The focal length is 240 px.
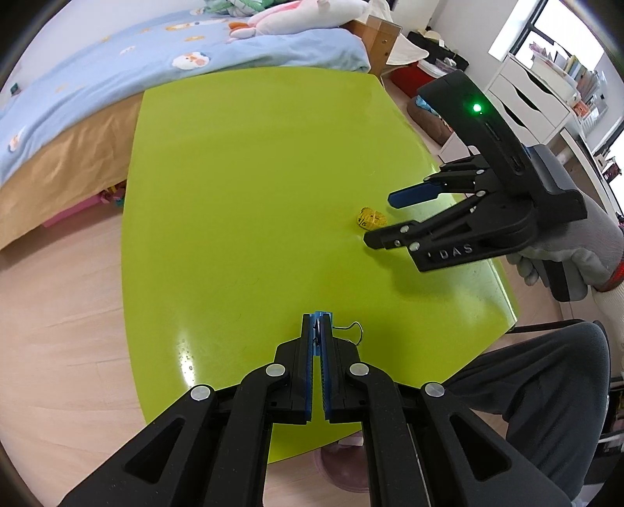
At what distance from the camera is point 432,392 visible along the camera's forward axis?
0.063m

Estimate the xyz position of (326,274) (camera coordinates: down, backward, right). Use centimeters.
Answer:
(0.9, -21.2, 1.0)

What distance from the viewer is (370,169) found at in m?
0.281

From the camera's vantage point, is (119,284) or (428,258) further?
(119,284)

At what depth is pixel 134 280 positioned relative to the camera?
0.579ft

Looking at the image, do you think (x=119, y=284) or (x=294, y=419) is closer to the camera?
(x=294, y=419)

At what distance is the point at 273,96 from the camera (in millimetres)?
314

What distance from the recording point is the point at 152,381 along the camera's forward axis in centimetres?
14.7

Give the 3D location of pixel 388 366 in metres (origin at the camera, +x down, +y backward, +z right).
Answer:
(0.088, -0.188, 0.064)

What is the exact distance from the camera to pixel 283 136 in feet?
0.904

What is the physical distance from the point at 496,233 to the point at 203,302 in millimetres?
208

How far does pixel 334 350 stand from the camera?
91mm

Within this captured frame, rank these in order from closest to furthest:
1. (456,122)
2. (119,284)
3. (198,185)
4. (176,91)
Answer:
1. (456,122)
2. (198,185)
3. (176,91)
4. (119,284)

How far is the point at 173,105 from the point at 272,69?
0.213 meters

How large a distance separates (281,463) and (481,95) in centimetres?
66.4

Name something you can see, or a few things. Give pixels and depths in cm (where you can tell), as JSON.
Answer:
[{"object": "blue cover", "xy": [156, 50]}, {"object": "wire handle", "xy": [353, 329]}, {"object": "pink waste bin", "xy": [343, 467], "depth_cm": 35.3}, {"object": "blue binder clip", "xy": [316, 344]}]

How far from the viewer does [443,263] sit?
5.14 inches

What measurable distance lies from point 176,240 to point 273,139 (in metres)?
0.171
